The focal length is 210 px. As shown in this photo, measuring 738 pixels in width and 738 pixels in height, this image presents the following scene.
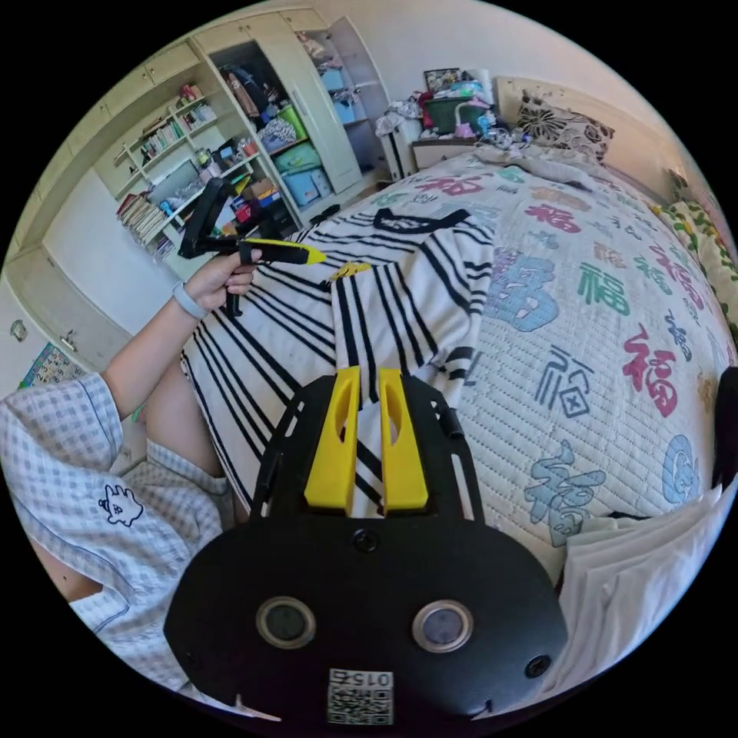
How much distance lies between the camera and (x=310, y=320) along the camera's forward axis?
31.6 centimetres

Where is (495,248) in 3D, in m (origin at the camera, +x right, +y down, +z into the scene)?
(0.201, -0.196, 0.276)

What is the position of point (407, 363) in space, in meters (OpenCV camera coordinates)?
(0.041, -0.009, 0.233)

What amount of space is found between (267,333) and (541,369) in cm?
39.0

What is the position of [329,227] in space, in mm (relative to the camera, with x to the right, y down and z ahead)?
(-107, -383, 494)

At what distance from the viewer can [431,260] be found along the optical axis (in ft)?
0.96

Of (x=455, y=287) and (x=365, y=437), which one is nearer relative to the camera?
(x=365, y=437)

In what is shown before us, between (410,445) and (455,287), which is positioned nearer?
(410,445)

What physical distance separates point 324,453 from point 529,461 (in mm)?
180

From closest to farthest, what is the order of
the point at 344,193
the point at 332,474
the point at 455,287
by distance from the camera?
the point at 332,474 → the point at 455,287 → the point at 344,193

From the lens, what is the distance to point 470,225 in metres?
0.30

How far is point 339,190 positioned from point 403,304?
2.31 m

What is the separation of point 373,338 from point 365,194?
1945 mm

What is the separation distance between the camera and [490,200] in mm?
358

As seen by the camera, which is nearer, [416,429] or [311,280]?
[416,429]

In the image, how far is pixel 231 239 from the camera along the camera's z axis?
0.689 ft

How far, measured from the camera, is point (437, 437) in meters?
0.08

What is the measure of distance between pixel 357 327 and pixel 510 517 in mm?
269

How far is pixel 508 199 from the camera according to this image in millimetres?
346

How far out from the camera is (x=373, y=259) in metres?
0.34

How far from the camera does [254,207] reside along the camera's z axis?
1472 millimetres

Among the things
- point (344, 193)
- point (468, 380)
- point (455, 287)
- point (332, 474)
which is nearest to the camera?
point (332, 474)

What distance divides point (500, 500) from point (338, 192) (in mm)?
2543
